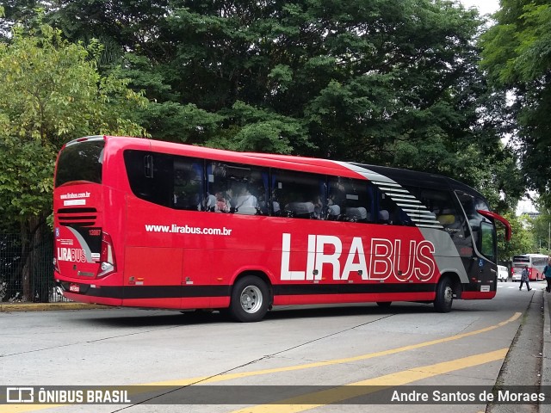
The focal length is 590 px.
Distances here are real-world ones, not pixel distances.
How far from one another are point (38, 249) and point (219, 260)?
22.2 feet

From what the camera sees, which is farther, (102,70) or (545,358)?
(102,70)

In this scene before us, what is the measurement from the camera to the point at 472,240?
58.4ft

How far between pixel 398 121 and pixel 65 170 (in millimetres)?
13125

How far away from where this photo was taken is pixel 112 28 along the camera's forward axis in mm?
21797

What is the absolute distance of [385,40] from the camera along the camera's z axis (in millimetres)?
22750

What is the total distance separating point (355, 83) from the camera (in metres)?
19.9

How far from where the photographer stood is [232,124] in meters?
20.9

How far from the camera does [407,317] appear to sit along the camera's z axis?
49.1ft

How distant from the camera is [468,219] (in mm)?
17719

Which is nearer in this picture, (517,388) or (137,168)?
(517,388)

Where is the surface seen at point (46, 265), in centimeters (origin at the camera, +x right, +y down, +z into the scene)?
(-632, 162, 1627)

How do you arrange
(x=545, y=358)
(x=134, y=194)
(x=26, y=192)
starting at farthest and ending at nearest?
(x=26, y=192) > (x=134, y=194) > (x=545, y=358)

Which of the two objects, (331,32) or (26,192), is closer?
(26,192)

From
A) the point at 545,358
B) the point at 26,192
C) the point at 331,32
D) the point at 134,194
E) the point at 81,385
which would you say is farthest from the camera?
the point at 331,32

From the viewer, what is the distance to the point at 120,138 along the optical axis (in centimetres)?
1111

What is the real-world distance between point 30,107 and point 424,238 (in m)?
10.8

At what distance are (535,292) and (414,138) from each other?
18.1 m

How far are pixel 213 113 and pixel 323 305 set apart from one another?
7762 mm

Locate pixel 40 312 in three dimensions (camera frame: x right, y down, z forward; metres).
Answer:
(-5.62, 2.54, 14.10)

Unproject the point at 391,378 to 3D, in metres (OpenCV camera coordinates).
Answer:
(1.39, 2.07, 7.11)

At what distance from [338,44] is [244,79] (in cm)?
389

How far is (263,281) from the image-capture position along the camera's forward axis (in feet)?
42.9
